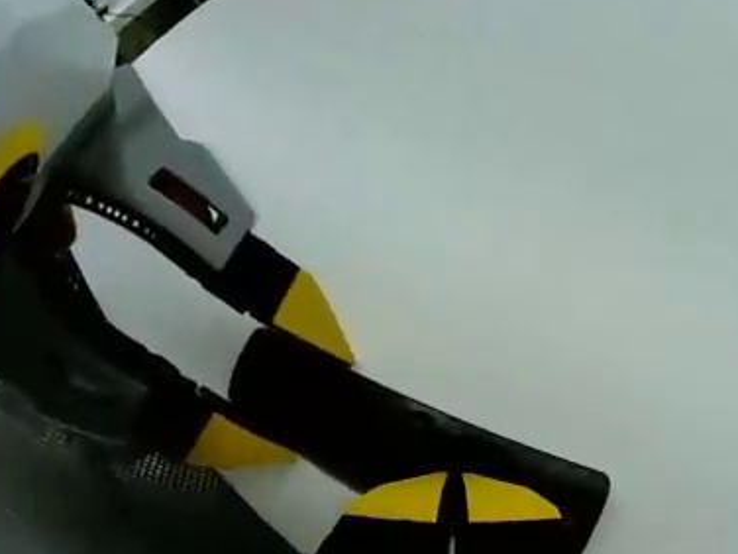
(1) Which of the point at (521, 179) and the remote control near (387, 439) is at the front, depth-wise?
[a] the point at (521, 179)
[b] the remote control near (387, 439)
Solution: b
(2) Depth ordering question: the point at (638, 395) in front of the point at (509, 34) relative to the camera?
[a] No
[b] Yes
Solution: b
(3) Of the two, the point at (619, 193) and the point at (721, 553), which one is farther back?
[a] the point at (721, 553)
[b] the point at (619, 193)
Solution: b
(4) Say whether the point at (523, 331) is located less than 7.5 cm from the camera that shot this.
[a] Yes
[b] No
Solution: b
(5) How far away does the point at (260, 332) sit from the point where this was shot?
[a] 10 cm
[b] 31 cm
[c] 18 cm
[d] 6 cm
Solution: c
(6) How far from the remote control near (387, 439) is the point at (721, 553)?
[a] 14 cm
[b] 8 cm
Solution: a
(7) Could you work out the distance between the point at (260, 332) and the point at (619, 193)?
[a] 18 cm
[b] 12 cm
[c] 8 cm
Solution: a
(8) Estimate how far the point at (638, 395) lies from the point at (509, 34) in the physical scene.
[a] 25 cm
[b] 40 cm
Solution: a
